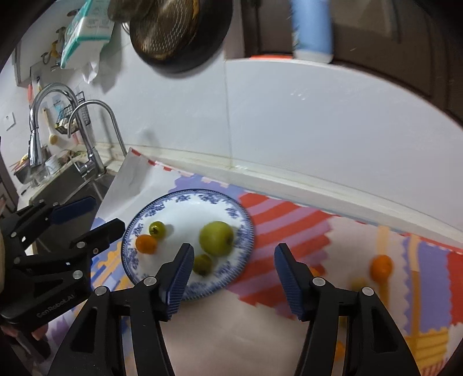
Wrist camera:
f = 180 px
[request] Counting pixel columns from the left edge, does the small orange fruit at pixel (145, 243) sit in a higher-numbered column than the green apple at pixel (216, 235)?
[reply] no
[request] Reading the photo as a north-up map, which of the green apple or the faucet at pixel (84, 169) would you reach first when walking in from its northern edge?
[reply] the faucet
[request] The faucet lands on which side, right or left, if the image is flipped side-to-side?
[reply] right
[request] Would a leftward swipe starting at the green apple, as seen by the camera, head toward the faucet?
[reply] yes
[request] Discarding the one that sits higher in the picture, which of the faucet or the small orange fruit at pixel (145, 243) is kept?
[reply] the small orange fruit
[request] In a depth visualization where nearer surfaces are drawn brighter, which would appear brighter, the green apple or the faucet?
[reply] the green apple
